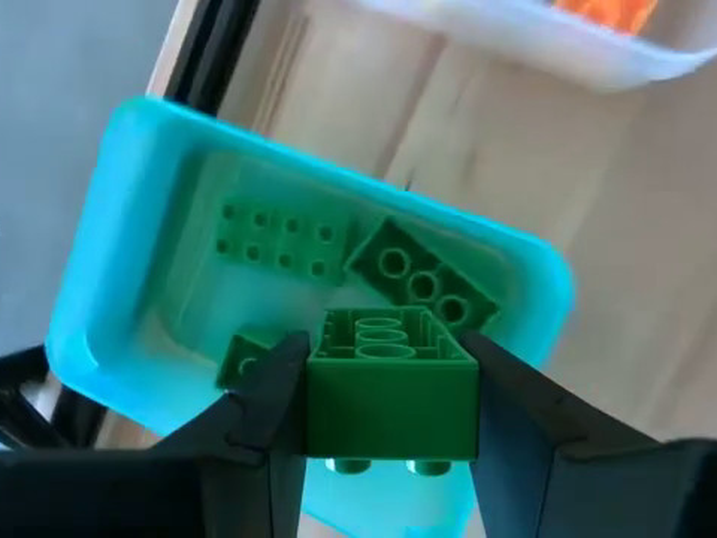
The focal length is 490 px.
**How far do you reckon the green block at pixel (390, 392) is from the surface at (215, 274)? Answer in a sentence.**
The real-world distance between the green block at pixel (390, 392) and the surface at (215, 274) is approximately 19.0 cm.

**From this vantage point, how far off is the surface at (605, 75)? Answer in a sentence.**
From the lens, the surface at (605, 75) is about 20.4 cm away.

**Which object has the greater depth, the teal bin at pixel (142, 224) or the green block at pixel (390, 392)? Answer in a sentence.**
Of the teal bin at pixel (142, 224) and the green block at pixel (390, 392), the camera is farther from the teal bin.

